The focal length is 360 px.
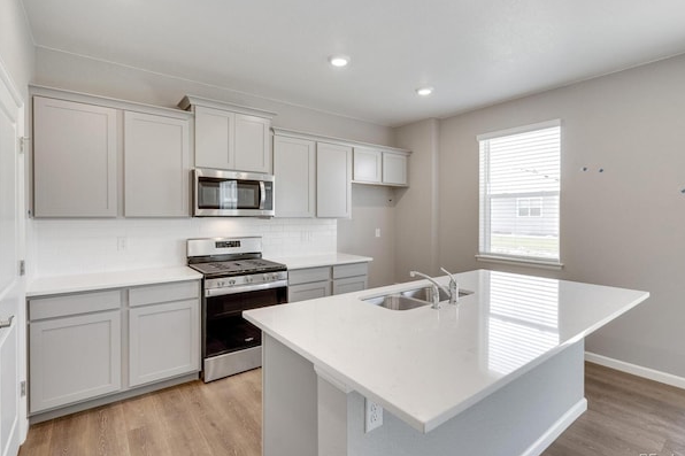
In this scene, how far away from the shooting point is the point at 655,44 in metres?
2.62

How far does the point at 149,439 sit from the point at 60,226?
1.75m

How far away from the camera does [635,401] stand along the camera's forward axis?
2634 mm

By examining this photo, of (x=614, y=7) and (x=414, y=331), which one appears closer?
(x=414, y=331)

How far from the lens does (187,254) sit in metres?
3.33

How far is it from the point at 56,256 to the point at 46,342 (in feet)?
2.48

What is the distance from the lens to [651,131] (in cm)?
292

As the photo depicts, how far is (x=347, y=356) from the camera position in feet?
4.07

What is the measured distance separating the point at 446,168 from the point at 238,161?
2611 mm

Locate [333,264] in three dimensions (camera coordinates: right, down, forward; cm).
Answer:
(-9, 38, 370)

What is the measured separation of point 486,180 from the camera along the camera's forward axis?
415 centimetres

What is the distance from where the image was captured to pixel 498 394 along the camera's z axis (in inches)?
70.2

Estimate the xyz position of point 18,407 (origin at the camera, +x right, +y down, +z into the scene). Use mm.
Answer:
(-1863, 1032, 2086)

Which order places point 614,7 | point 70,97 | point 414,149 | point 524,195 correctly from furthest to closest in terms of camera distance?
point 414,149, point 524,195, point 70,97, point 614,7

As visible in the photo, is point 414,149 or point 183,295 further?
point 414,149

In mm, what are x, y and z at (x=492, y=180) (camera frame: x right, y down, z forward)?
(1733, -546, 4094)

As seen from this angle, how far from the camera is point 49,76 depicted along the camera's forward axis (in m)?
2.76

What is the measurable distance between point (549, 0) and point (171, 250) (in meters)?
3.43

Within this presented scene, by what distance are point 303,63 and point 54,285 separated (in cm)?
247

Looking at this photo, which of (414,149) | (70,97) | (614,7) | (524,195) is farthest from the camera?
(414,149)

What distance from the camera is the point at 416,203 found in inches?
189

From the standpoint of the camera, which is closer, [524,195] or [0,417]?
[0,417]

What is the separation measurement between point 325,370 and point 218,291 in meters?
1.96
